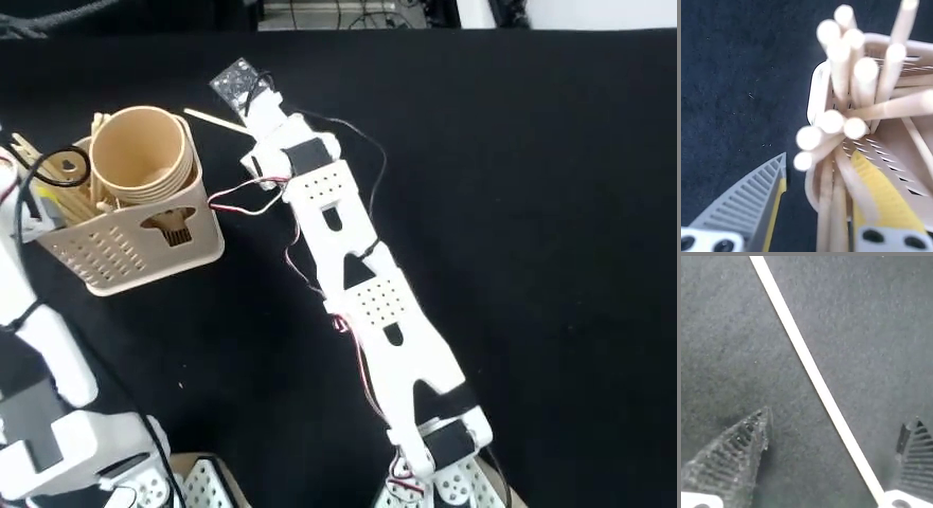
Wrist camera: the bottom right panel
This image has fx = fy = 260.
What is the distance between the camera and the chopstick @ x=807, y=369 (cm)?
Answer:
Maybe 14.8 cm.
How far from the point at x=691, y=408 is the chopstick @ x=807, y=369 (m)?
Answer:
approx 0.066 m
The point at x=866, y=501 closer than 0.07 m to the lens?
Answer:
nope
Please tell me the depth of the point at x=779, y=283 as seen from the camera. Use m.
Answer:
Roughly 0.151 m from the viewpoint.
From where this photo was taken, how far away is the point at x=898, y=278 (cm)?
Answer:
Looks like 16.9 cm.
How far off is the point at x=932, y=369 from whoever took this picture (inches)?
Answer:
Close to 6.6 in.
